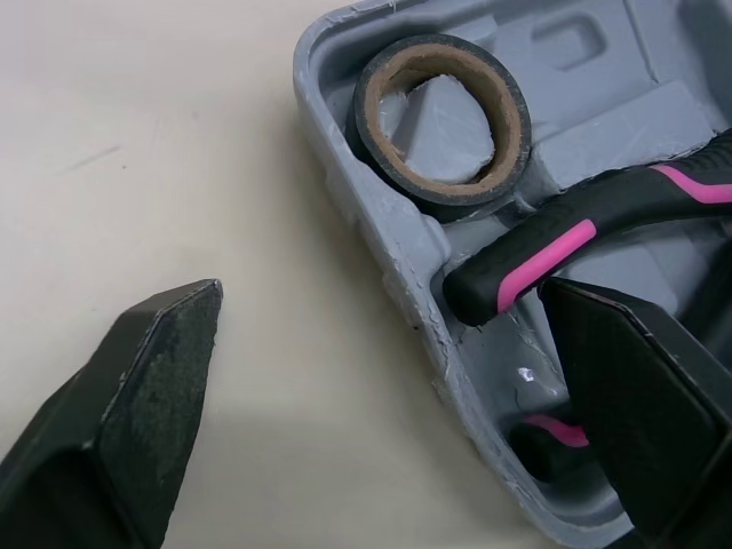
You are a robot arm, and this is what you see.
[request] am i right that pixel 219,181 is further from camera than pixel 706,388
[reply] Yes.
[request] Give the depth of the tool case seen at 382,223 relative to the camera.
[reply] 8.6 cm.
[request] How far off is pixel 225,380 from whoever took this picture?
[reply] 9.6 cm.
